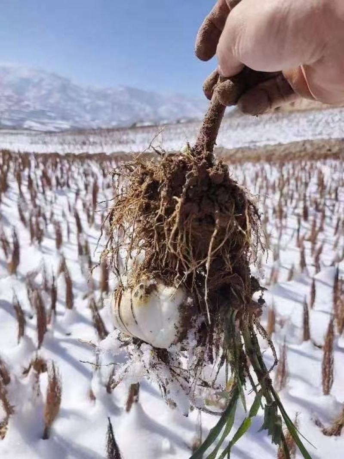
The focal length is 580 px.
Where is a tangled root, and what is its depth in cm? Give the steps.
Location: (187, 238)
Opposite edges: (141, 156), (225, 358)
Size in pixels = √((225 - 141)² + (358 - 156)²) = 219 px
Actual size ≈ 17.4 cm
Distance = focal length · actual size / size in pixels = 580 · 17.4 / 219 = 46.1 cm
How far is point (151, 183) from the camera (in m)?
0.474
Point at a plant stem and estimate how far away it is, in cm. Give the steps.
Location: (210, 128)
Opposite edges: (198, 155), (217, 97)
Size in pixels = √((217 - 198)² + (155 - 97)²) = 61 px
Actual size ≈ 4.7 cm
Distance = focal length · actual size / size in pixels = 580 · 4.7 / 61 = 44.7 cm
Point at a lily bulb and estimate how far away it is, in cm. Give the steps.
Location: (150, 312)
Opposite edges: (112, 306), (180, 317)
Size in pixels = √((180 - 112)² + (317 - 306)²) = 69 px
Actual size ≈ 5.4 cm
Distance = focal length · actual size / size in pixels = 580 · 5.4 / 69 = 45.4 cm
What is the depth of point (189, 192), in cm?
44.6
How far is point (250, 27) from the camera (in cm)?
41.9
